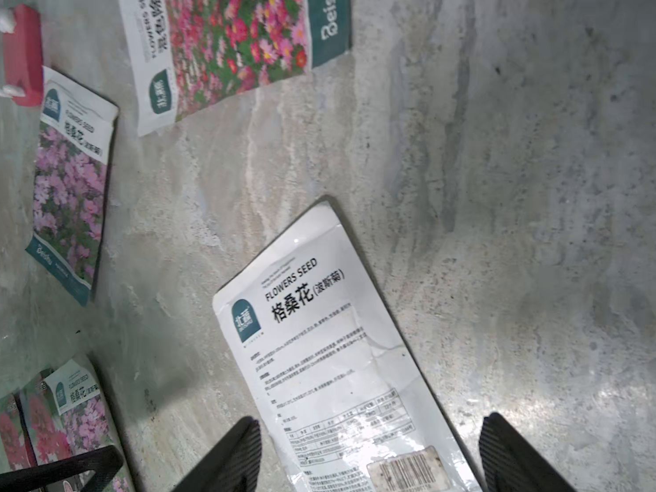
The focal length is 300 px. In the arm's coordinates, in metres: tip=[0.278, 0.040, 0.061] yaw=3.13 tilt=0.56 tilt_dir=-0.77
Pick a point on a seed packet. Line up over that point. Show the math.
Seed packet: at (207, 48)
Spot straight below the gripper: (414, 361)
Error right in the picture ~ -0.132 m
Error up in the picture ~ 0.164 m
Picture right, in the arm's axes = (cos(yaw), sin(yaw)) = (cos(3.13), sin(3.13)) = (-1.000, 0.012)
Picture up, in the arm's axes = (-sin(yaw), cos(yaw)) = (-0.012, -1.000)
Move = error right * picture right + error up * picture up = -0.132 * (-1.000, 0.012) + 0.164 * (-0.012, -1.000) = (0.130, -0.166) m
New position = tip + move = (0.278, 0.040) + (0.130, -0.166) = (0.408, -0.126) m
Distance to move = sqrt(0.130**2 + (-0.166)**2) = 0.211 m
Lined up before the move (within 0.02 m)? 0.211 >= 0.02, so no
